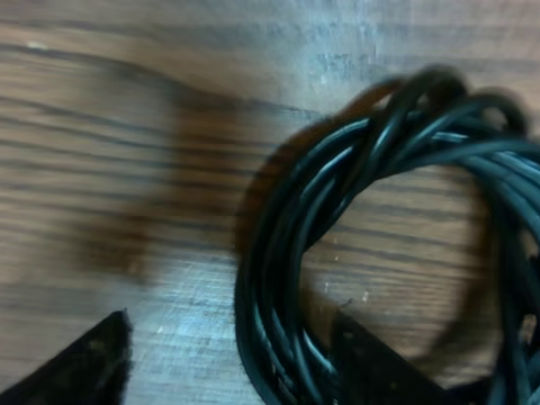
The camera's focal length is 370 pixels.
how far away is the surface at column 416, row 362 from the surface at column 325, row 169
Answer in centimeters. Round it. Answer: 8
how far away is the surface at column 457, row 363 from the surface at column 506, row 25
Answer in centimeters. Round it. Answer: 10
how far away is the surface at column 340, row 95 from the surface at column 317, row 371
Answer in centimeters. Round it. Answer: 8
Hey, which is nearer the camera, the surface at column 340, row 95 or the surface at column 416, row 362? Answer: surface at column 340, row 95
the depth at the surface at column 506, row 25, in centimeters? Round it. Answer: 10
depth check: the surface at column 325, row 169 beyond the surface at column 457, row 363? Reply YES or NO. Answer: NO
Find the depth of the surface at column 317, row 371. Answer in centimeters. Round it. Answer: 11
